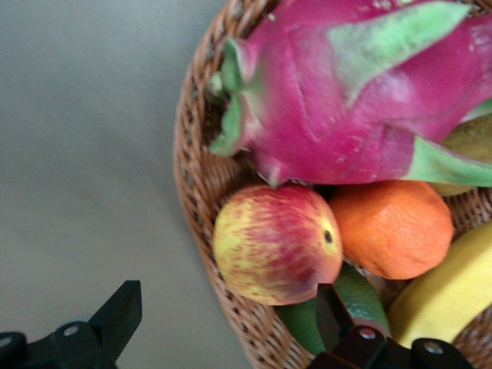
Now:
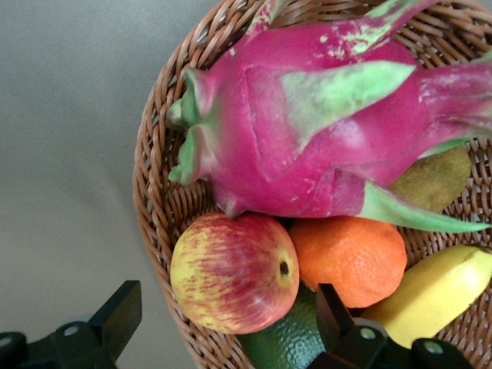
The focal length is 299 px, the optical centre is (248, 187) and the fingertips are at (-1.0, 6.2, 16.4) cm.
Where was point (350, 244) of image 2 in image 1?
[394, 210]
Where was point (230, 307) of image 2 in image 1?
[278, 274]
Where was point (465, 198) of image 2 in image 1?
out of view
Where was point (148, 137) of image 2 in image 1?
[188, 111]
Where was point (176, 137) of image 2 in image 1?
[213, 113]
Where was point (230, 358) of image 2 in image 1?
[272, 335]
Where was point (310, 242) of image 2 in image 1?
[351, 212]
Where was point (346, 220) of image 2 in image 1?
[389, 186]
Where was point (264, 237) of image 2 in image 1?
[308, 206]
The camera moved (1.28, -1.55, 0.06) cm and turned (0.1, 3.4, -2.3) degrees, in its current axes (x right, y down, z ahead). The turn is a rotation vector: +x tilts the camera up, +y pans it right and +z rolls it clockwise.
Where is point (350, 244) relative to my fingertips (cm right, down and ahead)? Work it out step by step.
Same point in image 1: (394, 210)
Lens distortion: small
Corrected for the turn = (394, 210) rotated by (-0.1, -3.4, 2.3) degrees = (372, 215)
Shift in y = 215 - 244 = -29 px
Pixels from centre = 215 - 187 = 28 px
Depth = (focal length * move down - pixels from centre * move ahead) / shift = (299 * (-1.55) - 28 * 0.06) / (-29) = (-463.45 - 1.68) / (-29) = -465.13 / (-29) = 16.0 cm
Right of the camera = (x - centre x) * depth / focal length = (350 - 248) * 16.0 / 299 = 5.5 cm
Down from the camera = (y - centre y) * depth / focal length = (244 - 187) * 16.0 / 299 = 3.1 cm
Offset = (right, down, depth) - fingertips = (5.5, 3.1, 16.0) - (-1.0, 6.2, 16.4) = (6.5, -3.1, -0.4) cm
Between the fingers? no
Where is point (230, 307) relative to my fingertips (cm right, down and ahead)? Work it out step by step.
Same point in image 1: (278, 274)
Lens distortion: small
Corrected for the turn = (278, 274) rotated by (-0.1, -3.4, 2.3) degrees = (257, 275)
Shift in y = 275 - 307 = -32 px
Pixels from centre = 275 - 187 = 88 px
Depth = (focal length * move down - pixels from centre * move ahead) / shift = (299 * (-1.55) - 88 * 0.06) / (-32) = (-463.45 - 5.28) / (-32) = -468.73 / (-32) = 14.6 cm
Right of the camera = (x - centre x) * depth / focal length = (230 - 248) * 14.6 / 299 = -0.9 cm
Down from the camera = (y - centre y) * depth / focal length = (307 - 187) * 14.6 / 299 = 5.9 cm
Offset = (right, down, depth) - fingertips = (-0.9, 5.9, 14.6) - (-1.0, 6.2, 16.4) = (0.1, -0.3, -1.8) cm
Between the fingers? yes
